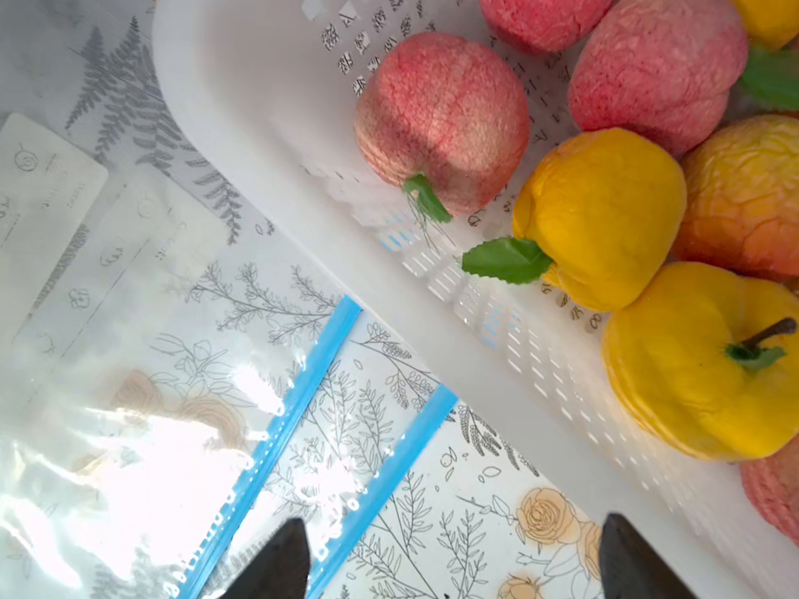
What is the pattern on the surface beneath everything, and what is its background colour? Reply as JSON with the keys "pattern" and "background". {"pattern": "flowers and leafy fern sprigs", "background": "white"}
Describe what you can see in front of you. A white plastic basket with slotted sides holds several red and yellow pieces of what look like artificial fruit, some with green leaves. Beside it lie clear plastic bags with blue zip strips, on a white surface printed with flowers and ferns. Two dark gripper tips show at the bottom edge.
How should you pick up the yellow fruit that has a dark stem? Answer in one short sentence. Grip it gently around its rounded body rather than pulling on the stem or leaf.
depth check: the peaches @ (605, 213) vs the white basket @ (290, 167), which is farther peaches
